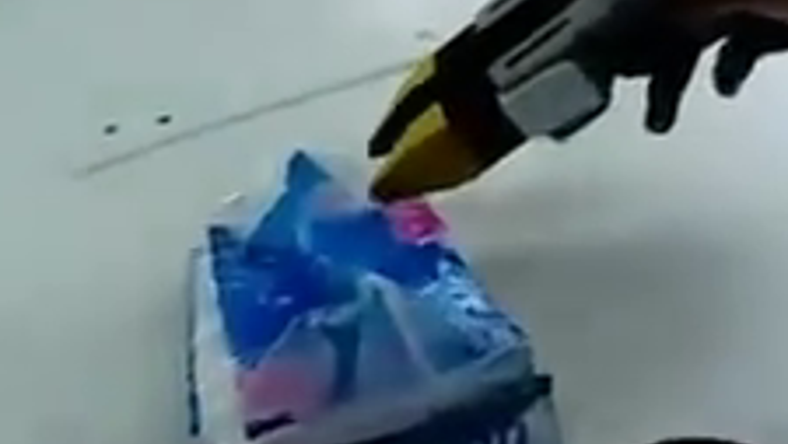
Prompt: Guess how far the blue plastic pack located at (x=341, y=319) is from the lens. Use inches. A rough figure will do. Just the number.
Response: 8

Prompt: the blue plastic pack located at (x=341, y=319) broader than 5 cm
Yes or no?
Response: yes

